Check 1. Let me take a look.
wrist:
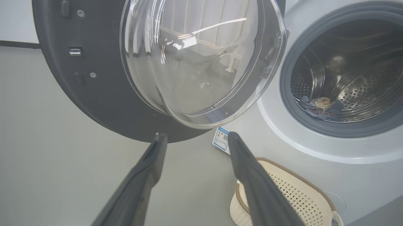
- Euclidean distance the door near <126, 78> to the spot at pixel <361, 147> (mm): 594
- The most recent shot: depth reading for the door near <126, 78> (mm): 211
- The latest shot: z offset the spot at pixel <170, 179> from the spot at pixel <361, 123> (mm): 136
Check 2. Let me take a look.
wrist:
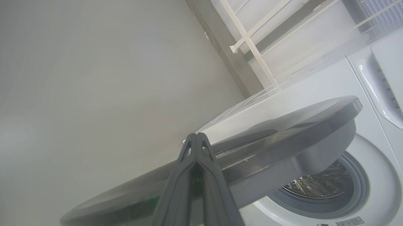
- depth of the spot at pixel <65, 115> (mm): 527
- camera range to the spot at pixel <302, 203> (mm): 517
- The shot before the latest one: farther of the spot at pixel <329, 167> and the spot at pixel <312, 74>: spot at pixel <312, 74>
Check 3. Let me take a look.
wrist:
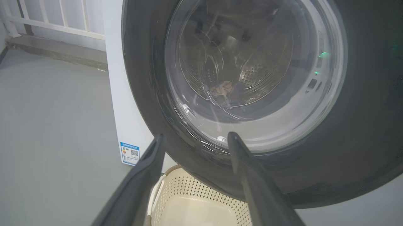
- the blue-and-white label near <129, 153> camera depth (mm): 508
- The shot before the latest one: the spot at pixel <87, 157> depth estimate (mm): 524
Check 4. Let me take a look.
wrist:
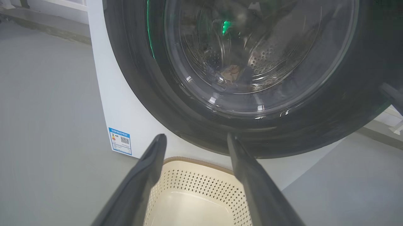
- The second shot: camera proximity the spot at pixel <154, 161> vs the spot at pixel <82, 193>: spot at pixel <82, 193>
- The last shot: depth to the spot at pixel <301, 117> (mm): 294
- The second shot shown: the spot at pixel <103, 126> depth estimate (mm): 588
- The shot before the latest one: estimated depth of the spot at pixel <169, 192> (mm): 478
